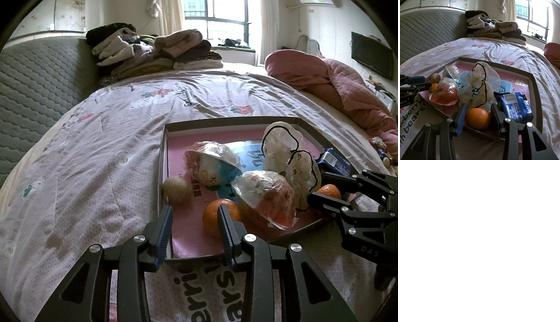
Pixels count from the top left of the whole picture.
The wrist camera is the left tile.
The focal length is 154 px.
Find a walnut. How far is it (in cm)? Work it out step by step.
Position in the image: (177, 190)
Endpoints: (169, 176), (184, 202)
Span in the image = √((184 − 169)² + (202 − 176)²) = 30 px
Real span ≈ 3.3 cm
Depth = focal length × real span ÷ span in the image = 154 × 3.3 ÷ 30 = 16.9 cm
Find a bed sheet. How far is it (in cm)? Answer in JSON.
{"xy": [99, 153], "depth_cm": 24.9}
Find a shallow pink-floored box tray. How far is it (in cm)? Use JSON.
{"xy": [163, 153], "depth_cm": 21.5}
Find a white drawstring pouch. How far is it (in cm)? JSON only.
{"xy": [286, 153], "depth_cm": 15.8}
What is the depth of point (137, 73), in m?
0.924
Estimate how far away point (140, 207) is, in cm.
17.4
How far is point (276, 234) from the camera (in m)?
0.135
